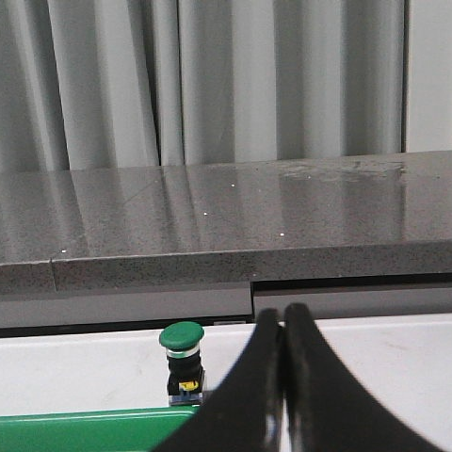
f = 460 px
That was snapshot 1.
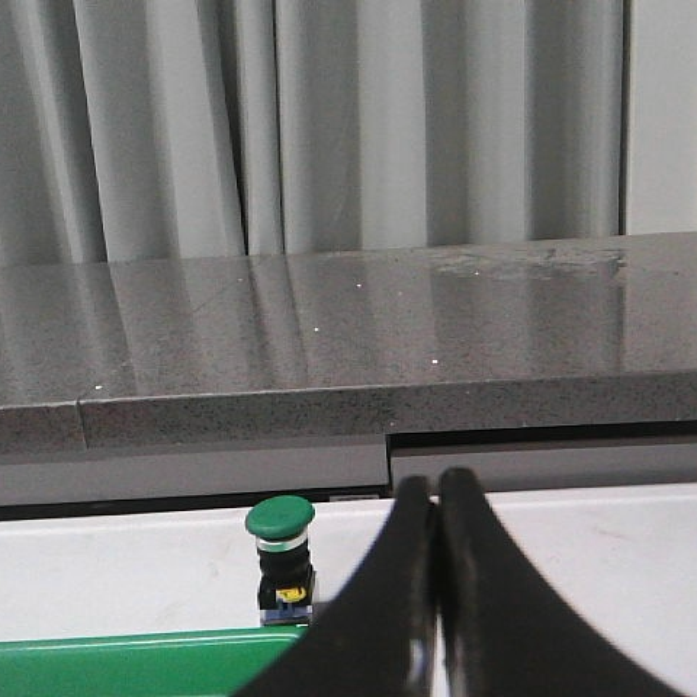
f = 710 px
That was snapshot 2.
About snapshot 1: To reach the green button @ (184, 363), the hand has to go left.
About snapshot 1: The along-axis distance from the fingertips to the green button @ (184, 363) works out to 23.0 cm.
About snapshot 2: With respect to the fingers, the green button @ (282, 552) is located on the left.
